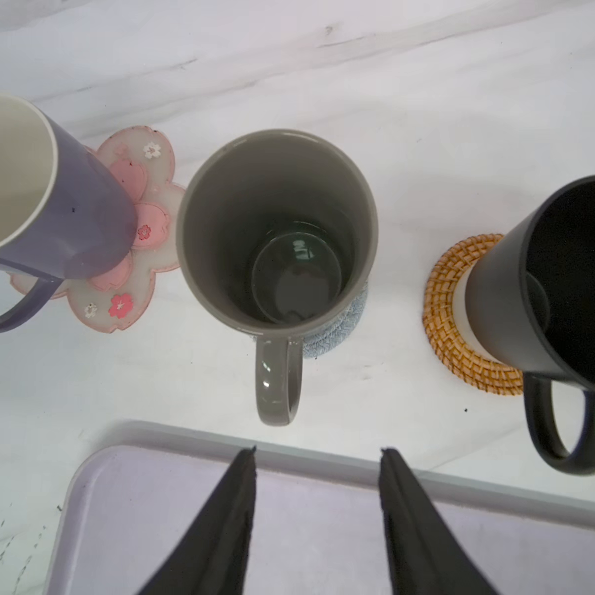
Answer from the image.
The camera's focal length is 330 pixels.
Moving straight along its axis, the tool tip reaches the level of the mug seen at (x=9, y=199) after 16 cm.
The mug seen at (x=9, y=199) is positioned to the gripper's left.
